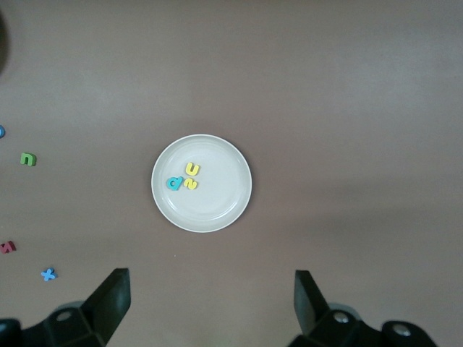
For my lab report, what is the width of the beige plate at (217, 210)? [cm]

The width of the beige plate at (217, 210) is 19.9 cm.

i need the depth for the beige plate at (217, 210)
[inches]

In camera coordinates, the beige plate at (217, 210) has a depth of 22.9 in.

